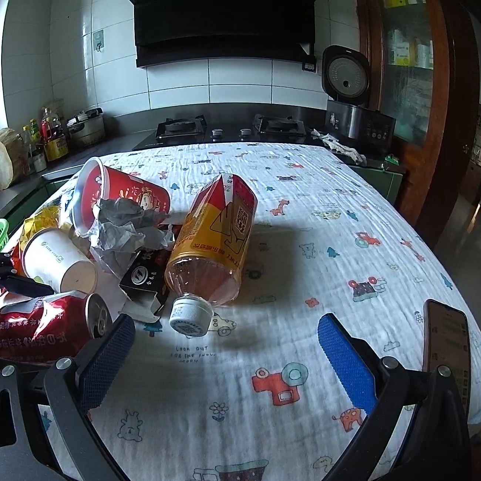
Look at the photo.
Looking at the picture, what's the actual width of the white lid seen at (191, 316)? ~1.1 inches
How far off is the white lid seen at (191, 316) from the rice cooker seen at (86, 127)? ~46.9 inches
